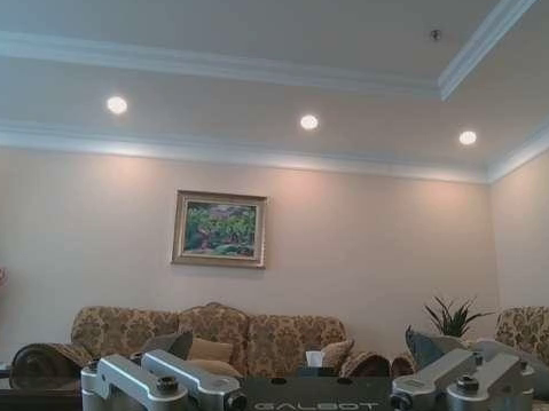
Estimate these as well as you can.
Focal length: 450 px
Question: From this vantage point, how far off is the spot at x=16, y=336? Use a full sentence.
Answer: The depth of the spot at x=16, y=336 is 3.34m.

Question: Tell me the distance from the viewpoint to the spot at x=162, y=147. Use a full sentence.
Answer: Along the camera's viewing axis, the spot at x=162, y=147 is 4.01m out.

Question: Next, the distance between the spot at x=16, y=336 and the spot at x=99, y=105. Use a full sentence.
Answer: The estimated distance from the spot at x=99, y=105 to the spot at x=16, y=336 is 1.89m.

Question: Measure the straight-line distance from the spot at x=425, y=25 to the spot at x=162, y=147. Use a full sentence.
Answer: The Euclidean distance from the spot at x=425, y=25 to the spot at x=162, y=147 measures 2.34m.

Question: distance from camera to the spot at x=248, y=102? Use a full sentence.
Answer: By my estimate, the spot at x=248, y=102 is 3.50m from the camera.

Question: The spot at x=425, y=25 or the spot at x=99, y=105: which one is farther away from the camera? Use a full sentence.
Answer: Of the spot at x=425, y=25 and the spot at x=99, y=105, the one sitting further away is the spot at x=99, y=105.

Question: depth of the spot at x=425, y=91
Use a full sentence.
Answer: The camera sees the spot at x=425, y=91 at a depth of 3.37m.

